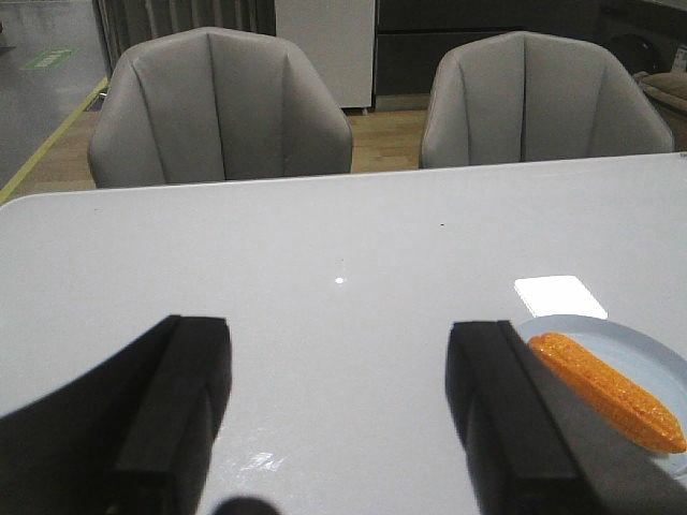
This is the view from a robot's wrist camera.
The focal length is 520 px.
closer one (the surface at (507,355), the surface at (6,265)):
The surface at (507,355)
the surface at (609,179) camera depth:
33.7 inches
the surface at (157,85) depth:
39.9 inches
